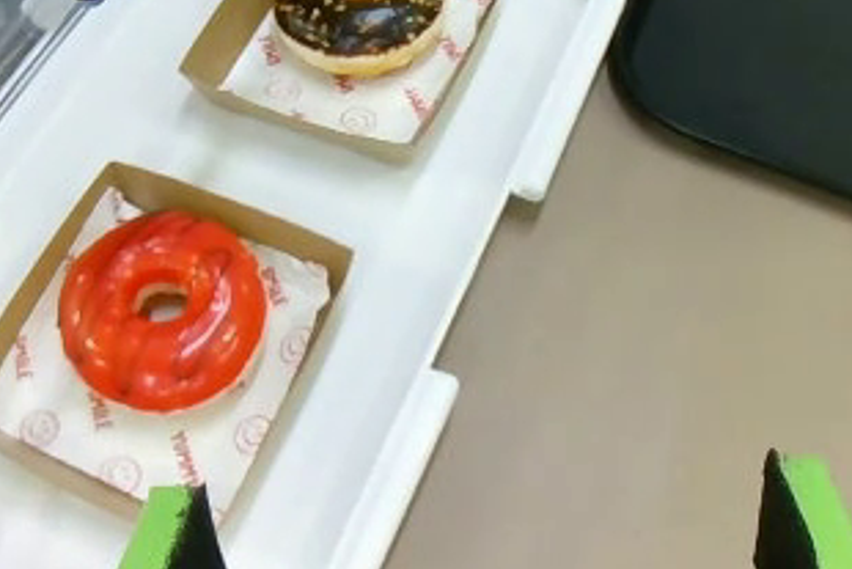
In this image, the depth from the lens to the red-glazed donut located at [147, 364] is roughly 399 mm.
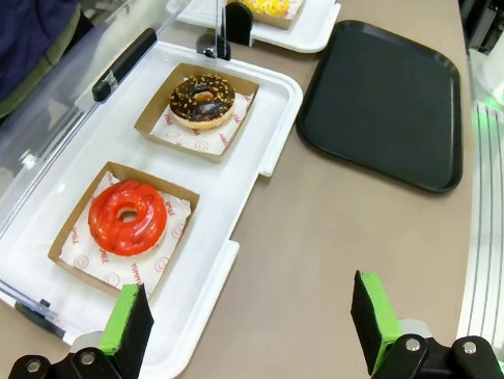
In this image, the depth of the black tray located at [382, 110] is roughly 556 mm.
